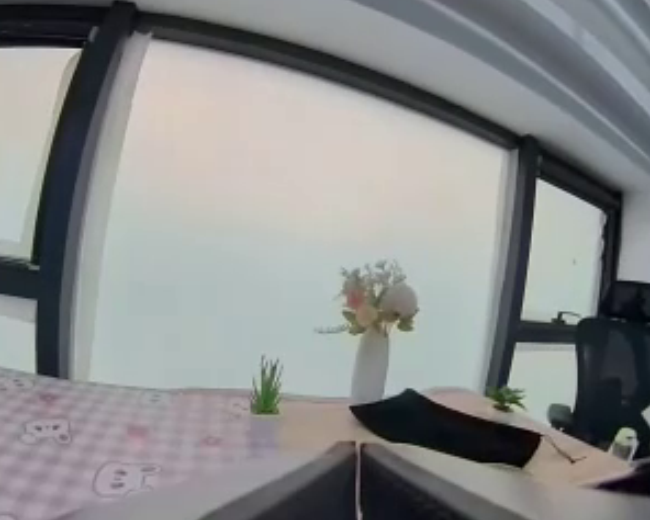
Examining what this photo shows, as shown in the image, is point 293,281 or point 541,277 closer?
point 293,281

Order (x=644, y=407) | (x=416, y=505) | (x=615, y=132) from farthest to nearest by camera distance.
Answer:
(x=615, y=132), (x=644, y=407), (x=416, y=505)

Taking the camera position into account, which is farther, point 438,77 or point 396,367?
point 396,367

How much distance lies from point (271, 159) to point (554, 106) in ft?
3.519

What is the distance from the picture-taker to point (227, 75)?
3.454 feet

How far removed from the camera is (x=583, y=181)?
1.453m

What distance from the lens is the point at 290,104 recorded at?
44.00 inches

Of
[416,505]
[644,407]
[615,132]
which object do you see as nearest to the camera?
[416,505]

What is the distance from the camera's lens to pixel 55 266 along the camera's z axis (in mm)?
821

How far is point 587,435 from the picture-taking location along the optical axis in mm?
1008

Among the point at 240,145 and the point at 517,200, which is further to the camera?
the point at 517,200

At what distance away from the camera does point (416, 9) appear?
85.9 centimetres

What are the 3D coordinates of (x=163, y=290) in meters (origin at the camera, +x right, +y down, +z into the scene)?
(-0.516, 0.094, 1.011)

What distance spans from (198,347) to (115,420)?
0.561 meters

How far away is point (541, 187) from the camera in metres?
1.414

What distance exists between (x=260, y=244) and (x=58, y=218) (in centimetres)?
61.7

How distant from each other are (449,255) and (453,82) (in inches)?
26.67

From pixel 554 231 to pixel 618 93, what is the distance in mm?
736

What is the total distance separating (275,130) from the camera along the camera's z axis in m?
1.105

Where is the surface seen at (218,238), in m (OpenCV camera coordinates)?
(-0.345, -0.073, 1.059)

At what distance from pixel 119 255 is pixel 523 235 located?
5.136 feet

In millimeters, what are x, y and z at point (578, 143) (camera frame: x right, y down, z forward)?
(1138, -551, 1224)

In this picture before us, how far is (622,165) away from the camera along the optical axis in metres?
1.260
